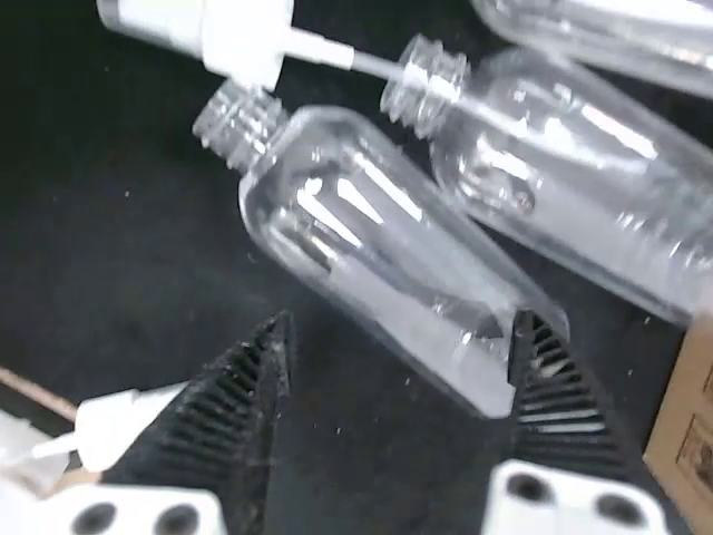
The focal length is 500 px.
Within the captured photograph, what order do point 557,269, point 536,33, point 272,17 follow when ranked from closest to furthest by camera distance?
1. point 272,17
2. point 536,33
3. point 557,269

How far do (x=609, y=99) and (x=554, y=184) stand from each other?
29 millimetres

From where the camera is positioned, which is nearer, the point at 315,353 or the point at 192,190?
the point at 192,190

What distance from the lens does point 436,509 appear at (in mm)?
215

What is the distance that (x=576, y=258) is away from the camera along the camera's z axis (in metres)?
0.164

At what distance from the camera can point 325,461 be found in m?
0.199

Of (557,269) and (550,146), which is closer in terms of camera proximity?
(550,146)

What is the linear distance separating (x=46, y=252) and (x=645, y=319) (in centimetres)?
20.2

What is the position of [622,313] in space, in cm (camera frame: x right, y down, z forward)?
(9.6, 1.8, 18.1)

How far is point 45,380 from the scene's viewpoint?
174 mm

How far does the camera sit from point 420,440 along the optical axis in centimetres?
19.8

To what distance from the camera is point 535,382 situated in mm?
105

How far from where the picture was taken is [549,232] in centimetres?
15.7

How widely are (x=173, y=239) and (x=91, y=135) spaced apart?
1.43 inches

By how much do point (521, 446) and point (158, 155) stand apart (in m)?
0.121

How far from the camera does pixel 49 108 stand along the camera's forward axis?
139mm

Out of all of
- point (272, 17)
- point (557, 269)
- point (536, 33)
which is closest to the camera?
point (272, 17)

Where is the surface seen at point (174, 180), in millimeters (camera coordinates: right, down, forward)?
(-52, -25, 150)

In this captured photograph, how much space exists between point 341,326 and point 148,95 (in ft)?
0.302

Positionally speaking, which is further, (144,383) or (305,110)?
(144,383)

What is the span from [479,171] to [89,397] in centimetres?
15.1

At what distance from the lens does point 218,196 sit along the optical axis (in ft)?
0.500

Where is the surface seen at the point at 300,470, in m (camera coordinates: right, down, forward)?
(-0.020, 0.081, 0.200)
